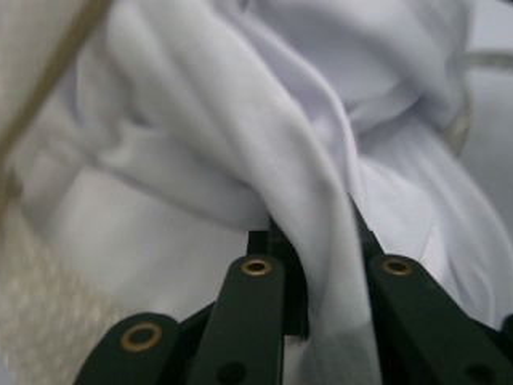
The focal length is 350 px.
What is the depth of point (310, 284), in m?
0.08
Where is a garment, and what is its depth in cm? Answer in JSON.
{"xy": [236, 111], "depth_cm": 9.0}
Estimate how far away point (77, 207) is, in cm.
14.7
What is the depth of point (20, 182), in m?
0.15
